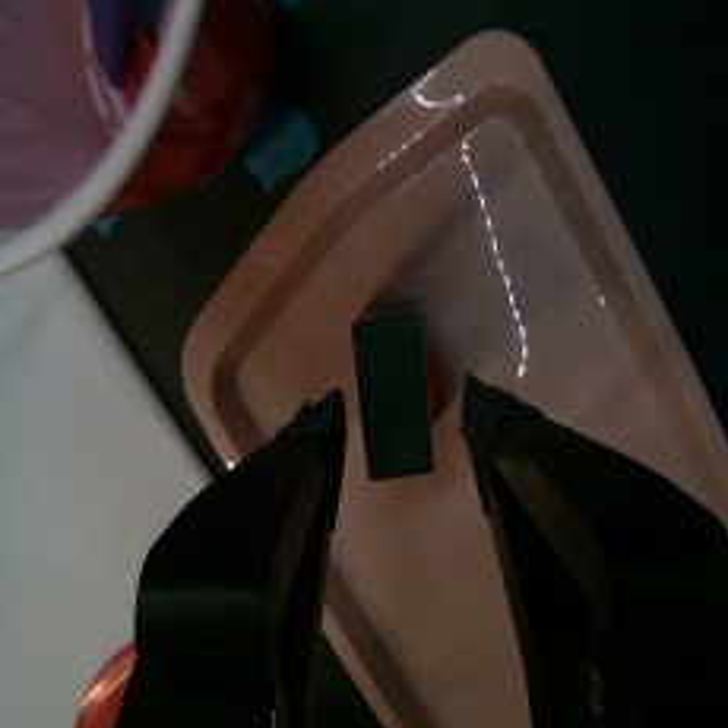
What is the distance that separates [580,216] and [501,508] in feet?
0.29

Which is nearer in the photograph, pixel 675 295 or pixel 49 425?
pixel 675 295

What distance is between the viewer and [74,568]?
0.20 metres

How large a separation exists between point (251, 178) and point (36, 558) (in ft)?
0.47

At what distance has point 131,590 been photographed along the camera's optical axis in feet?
0.66

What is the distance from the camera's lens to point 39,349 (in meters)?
0.19

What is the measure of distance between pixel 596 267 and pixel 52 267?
198 millimetres

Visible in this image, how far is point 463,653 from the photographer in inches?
7.72

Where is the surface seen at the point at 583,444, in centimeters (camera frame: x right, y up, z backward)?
(4.4, -1.2, -9.8)

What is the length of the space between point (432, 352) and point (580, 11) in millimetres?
99

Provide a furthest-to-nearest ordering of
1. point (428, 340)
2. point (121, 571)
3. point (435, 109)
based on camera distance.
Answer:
point (121, 571) → point (428, 340) → point (435, 109)

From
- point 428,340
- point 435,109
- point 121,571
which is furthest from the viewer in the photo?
point 121,571

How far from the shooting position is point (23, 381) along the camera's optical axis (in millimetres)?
194

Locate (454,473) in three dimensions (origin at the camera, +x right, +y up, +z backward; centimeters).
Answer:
(3.4, -3.1, -18.5)

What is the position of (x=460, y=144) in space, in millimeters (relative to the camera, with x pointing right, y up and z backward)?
(33, 56, -167)

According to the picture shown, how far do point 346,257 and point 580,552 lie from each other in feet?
0.38

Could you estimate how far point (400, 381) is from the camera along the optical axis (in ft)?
0.47

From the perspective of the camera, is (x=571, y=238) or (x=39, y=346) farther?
(x=39, y=346)

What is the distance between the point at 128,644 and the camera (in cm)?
20.5

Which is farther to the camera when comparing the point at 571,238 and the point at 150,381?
the point at 150,381

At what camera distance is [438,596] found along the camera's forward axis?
7.60 inches

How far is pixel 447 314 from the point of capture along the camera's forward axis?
0.18 metres
